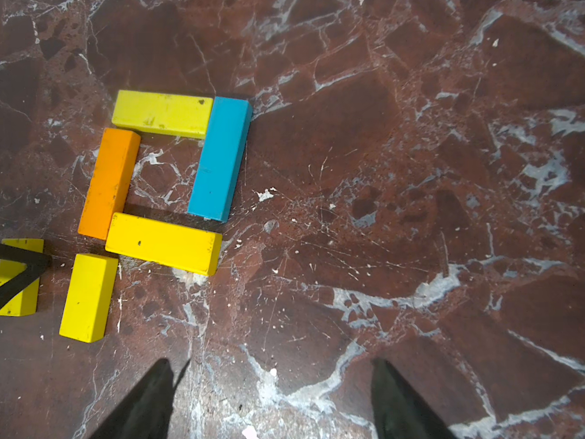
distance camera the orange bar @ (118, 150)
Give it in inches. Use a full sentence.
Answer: The camera sees the orange bar @ (118, 150) at a depth of 10.0 inches.
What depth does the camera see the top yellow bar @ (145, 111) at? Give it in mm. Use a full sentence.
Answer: The top yellow bar @ (145, 111) sits 253 millimetres from the camera.
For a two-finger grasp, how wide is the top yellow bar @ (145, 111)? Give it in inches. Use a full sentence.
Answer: The span of the top yellow bar @ (145, 111) from edge to edge is 1.2 inches.
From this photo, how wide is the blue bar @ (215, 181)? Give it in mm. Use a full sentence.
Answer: The span of the blue bar @ (215, 181) from edge to edge is 32 millimetres.
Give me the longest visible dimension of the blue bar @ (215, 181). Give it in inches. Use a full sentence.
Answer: The longest measurement of the blue bar @ (215, 181) is around 3.5 inches.
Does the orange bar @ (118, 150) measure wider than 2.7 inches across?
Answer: nope
